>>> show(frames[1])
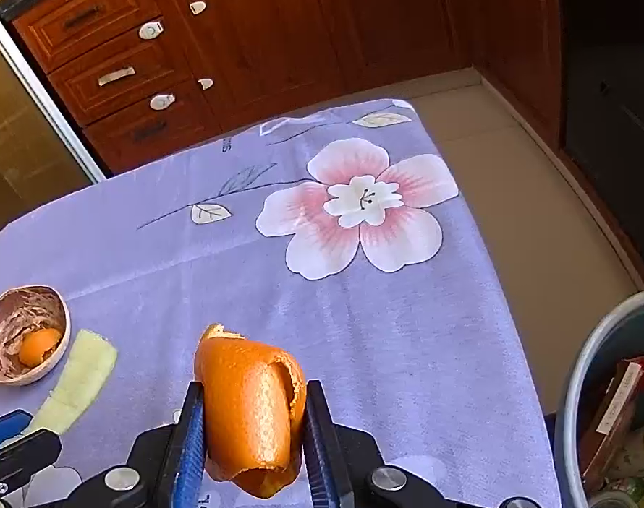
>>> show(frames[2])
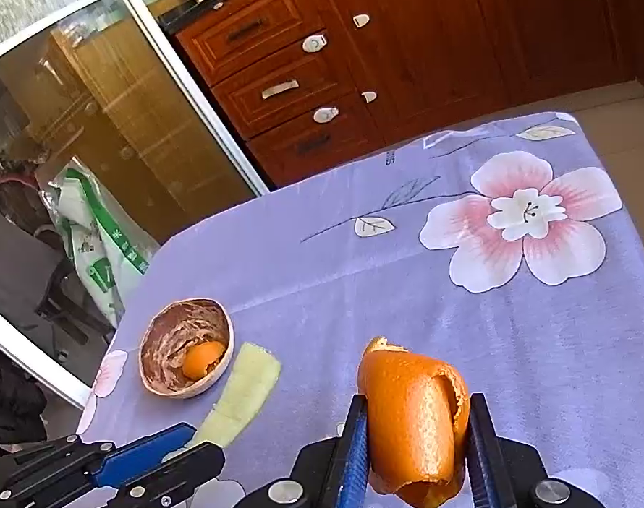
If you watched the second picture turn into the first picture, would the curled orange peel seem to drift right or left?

Left

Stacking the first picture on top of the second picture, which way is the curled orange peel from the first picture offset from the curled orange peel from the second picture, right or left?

Left

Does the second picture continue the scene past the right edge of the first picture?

No

